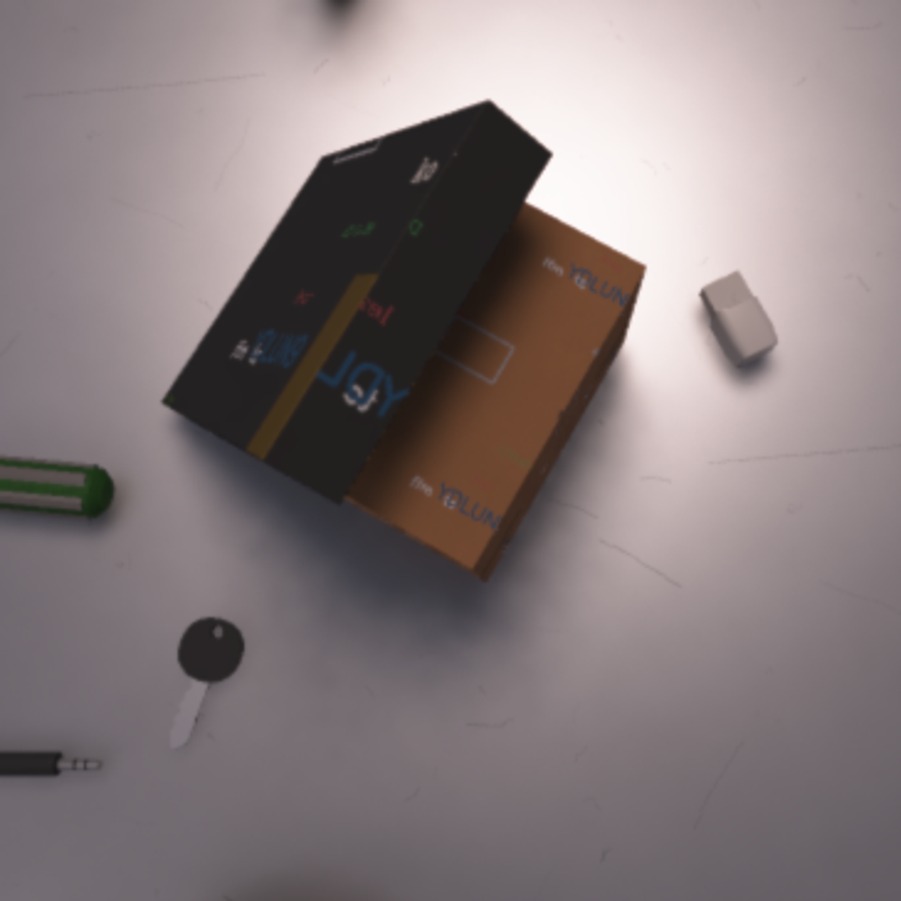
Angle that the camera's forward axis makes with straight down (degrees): 10°
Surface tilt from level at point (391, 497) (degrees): 0°
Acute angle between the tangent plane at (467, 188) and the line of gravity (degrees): 57°
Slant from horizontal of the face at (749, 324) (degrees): 2°
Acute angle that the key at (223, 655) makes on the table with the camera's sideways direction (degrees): 80°
